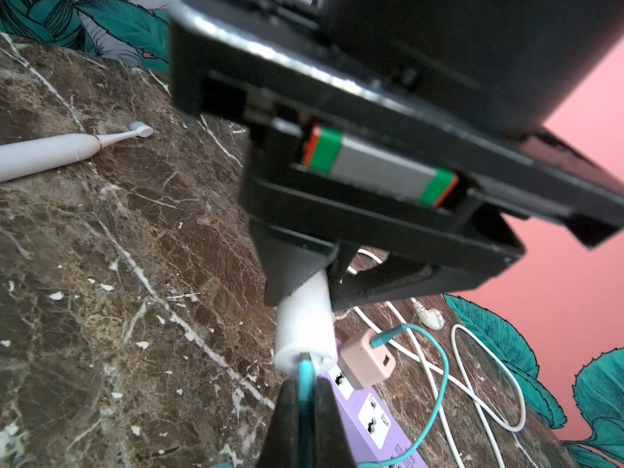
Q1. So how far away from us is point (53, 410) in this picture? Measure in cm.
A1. 15.3 cm

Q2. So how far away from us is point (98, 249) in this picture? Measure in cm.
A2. 22.1 cm

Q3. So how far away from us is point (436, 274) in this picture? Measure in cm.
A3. 7.1 cm

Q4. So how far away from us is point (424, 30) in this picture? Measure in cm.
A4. 4.2 cm

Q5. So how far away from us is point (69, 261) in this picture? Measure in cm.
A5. 20.4 cm

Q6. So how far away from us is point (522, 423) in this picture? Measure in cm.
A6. 47.8 cm

